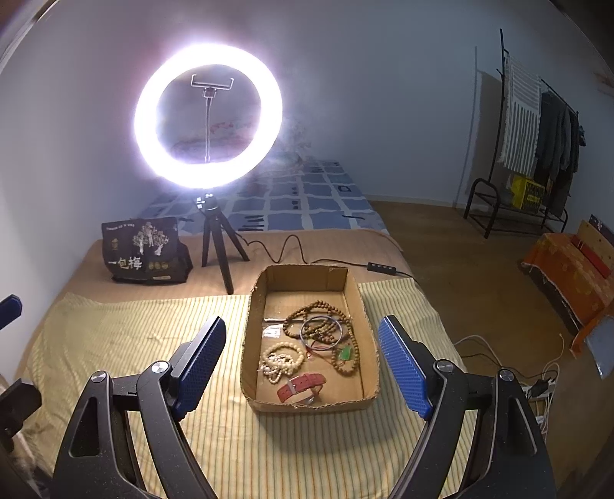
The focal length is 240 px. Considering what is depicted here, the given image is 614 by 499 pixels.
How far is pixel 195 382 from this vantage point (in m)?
0.077

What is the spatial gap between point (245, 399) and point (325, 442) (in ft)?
0.416

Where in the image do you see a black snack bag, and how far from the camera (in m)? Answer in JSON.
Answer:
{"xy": [146, 250], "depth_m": 0.447}

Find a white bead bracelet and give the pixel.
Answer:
(282, 361)

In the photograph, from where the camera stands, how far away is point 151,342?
34.5cm

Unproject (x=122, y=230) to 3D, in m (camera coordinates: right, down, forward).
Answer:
(-0.416, -0.056, 0.430)

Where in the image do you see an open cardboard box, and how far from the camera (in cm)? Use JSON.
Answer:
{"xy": [368, 330], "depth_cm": 31.9}

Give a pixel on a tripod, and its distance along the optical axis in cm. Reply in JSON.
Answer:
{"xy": [217, 240], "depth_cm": 44.6}

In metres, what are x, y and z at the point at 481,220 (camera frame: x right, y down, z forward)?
(1.529, -0.295, 1.563)

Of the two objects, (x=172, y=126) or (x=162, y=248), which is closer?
(x=162, y=248)

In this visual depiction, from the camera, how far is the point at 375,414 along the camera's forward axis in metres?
0.262

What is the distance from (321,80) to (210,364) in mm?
1667

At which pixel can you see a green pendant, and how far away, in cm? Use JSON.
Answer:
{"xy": [346, 353], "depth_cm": 34.2}

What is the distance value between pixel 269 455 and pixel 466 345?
790 mm

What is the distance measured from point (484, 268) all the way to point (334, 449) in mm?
1321

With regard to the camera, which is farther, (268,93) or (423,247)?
(423,247)

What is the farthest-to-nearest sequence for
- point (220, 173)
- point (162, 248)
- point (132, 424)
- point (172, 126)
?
point (172, 126) > point (162, 248) > point (220, 173) > point (132, 424)

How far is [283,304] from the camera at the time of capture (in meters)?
0.431

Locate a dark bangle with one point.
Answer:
(321, 330)

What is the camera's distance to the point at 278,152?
1093 mm

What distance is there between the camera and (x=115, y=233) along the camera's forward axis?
42.9 centimetres

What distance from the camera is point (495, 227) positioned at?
1.480m

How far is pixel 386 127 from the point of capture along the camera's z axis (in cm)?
143.7
